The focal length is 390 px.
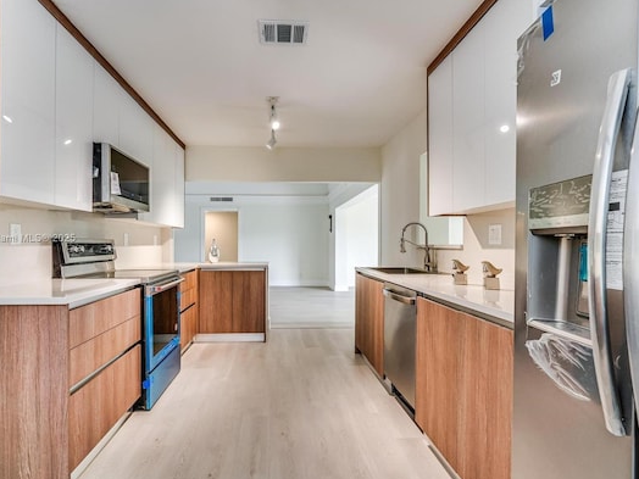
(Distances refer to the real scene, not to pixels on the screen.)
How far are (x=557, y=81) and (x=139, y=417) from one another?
9.12 feet

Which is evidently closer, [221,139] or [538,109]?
[538,109]

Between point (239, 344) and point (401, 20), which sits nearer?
point (401, 20)

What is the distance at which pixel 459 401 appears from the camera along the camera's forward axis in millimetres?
1736

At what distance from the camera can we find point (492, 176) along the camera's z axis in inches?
79.5

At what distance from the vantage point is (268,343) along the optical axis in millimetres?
4356

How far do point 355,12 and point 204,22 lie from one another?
0.85 meters

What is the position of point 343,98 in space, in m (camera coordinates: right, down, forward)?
(0.20, -1.21, 3.36)

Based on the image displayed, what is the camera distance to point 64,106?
84.1 inches

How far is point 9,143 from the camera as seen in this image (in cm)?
168

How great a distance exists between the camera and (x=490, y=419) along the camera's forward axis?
1463mm

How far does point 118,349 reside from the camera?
2.21 meters

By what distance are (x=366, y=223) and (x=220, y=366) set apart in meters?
7.03

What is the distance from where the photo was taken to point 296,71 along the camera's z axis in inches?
111

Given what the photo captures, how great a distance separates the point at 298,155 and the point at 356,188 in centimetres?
188

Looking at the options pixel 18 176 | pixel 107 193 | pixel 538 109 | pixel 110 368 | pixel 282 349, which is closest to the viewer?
pixel 538 109

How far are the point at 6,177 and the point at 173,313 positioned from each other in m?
1.85

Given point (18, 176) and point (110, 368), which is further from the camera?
point (110, 368)

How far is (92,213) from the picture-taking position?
9.79 ft

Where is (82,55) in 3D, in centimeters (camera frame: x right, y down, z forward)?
(-143, -111, 232)

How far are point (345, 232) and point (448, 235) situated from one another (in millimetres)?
6193

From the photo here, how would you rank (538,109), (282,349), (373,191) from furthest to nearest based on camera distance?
(373,191) > (282,349) > (538,109)

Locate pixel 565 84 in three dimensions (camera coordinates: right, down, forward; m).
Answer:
(0.58, -0.37, 0.95)
